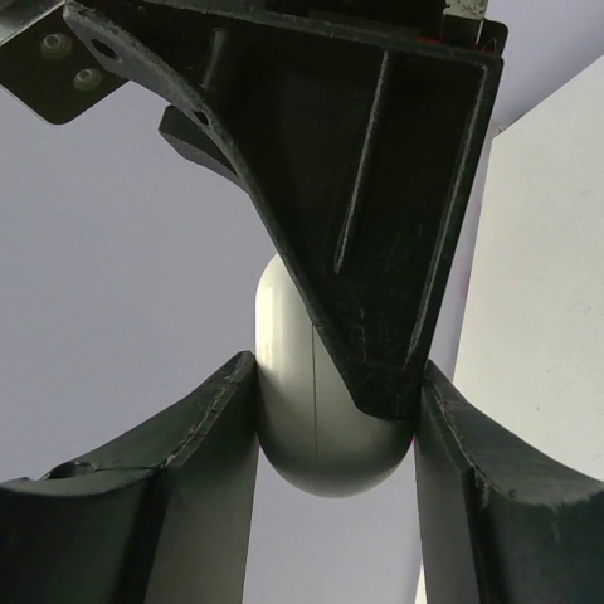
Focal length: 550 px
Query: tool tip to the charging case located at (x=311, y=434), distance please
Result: Close to 2.9 cm.
